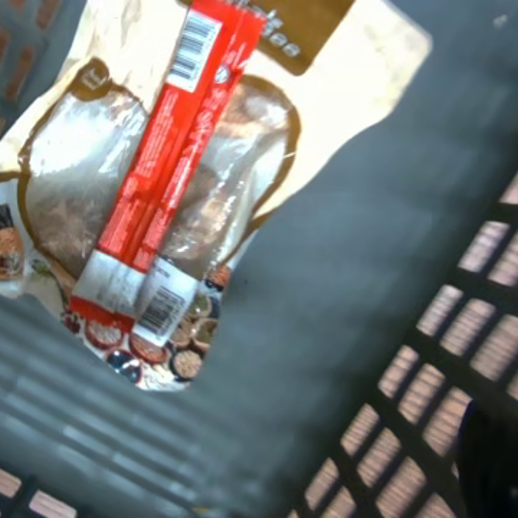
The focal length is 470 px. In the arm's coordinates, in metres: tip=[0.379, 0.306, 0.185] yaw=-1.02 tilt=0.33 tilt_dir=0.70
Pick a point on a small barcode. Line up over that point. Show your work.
Small barcode: pixel (164, 308)
Where the gripper would land: (215, 290)
Offset right in the picture ≈ -0.024 m
Offset up in the picture ≈ -0.007 m
Picture right, in the arm's axes = (cos(yaw), sin(yaw)) = (cos(-1.02), sin(-1.02)) = (0.523, -0.852)
Picture up, in the arm's axes = (-sin(yaw), cos(yaw)) = (0.852, 0.523)
Move = offset right × picture right + offset up × picture up = -0.024 × (0.523, -0.852) + (-0.007) × (0.852, 0.523) = (-0.019, 0.017) m
New position = tip + move = (0.379, 0.306) + (-0.019, 0.017) = (0.360, 0.323) m
Length of the move = √((-0.019)² + 0.017²) = 0.025 m
Lined up before moving (within 0.02 m)? 0.025 ≥ 0.02, so no
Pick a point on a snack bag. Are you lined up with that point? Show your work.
Snack bag: pixel (337, 58)
Where the gripper would land: (215, 290)
Offset right in the picture ≈ 0.056 m
Offset up in the picture ≈ 0.111 m
Picture right, in the arm's axes = (cos(yaw), sin(yaw)) = (cos(-1.02), sin(-1.02)) = (0.523, -0.852)
Picture up, in the arm's axes = (-sin(yaw), cos(yaw)) = (0.852, 0.523)
Move = offset right × picture right + offset up × picture up = 0.056 × (0.523, -0.852) + 0.111 × (0.852, 0.523) = (0.124, 0.010) m
New position = tip + move = (0.379, 0.306) + (0.124, 0.010) = (0.503, 0.316) m
Length of the move = √(0.124² + 0.010²) = 0.124 m
Lined up (within 0.02 m)? 0.124 ≥ 0.02, so no
